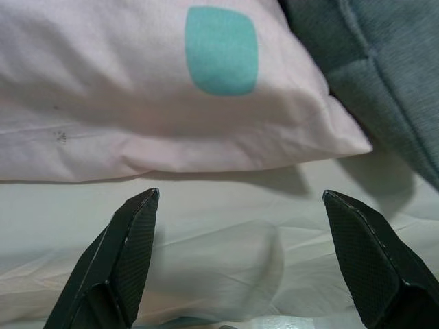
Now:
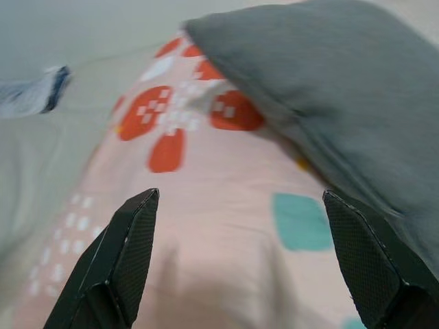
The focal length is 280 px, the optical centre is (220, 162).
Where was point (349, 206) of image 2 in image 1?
on the gripper
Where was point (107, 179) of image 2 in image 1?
out of view
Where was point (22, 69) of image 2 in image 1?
out of view
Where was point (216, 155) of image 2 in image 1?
out of view
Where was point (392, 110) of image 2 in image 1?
out of view
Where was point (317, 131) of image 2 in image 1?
out of view
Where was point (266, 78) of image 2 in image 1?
out of view
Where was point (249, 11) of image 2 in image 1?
out of view
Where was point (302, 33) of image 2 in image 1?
out of view
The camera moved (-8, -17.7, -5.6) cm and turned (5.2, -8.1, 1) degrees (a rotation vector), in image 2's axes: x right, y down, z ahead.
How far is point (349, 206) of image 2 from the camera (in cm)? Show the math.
Match in image 1: it moves with the camera, so can't triangulate
Depth by eye ≈ 9.3 cm
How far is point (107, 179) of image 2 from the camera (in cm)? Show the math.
Match in image 1: out of view, so can't triangulate
Depth by eye ≈ 29.3 cm
